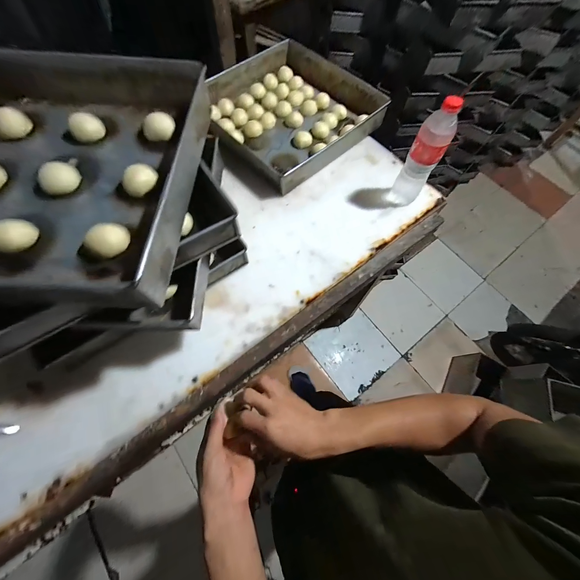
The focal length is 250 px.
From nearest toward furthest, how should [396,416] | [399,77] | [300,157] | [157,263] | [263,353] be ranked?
[157,263], [396,416], [263,353], [300,157], [399,77]

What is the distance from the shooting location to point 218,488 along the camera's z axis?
299 millimetres

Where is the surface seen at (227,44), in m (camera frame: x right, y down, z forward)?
(-0.285, -1.116, 1.150)

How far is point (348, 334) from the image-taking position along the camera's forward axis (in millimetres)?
1410

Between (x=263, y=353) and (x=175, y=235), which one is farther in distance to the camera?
(x=263, y=353)

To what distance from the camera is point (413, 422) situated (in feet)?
1.057

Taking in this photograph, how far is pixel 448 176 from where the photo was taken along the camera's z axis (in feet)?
5.574

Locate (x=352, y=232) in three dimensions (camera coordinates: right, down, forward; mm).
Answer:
(146, -136, 595)

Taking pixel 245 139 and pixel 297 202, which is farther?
pixel 245 139

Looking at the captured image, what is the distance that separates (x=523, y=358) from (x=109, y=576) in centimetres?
218.1

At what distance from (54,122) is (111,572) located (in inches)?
60.92

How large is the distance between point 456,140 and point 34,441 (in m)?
2.085

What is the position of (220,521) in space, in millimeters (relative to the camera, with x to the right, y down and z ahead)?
(-79, 263, 288)

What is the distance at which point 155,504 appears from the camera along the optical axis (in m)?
1.159

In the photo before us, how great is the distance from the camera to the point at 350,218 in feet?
2.011

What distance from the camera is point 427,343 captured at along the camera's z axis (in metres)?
1.403

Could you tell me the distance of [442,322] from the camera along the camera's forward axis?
1.452 meters

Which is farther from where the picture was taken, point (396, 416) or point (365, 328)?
point (365, 328)

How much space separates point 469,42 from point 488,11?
8.4 centimetres

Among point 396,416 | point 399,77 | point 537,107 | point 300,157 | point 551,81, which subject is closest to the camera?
point 396,416

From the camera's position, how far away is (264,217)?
60.7 cm

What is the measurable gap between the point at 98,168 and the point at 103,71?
169mm

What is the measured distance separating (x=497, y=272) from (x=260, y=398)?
72.79 inches
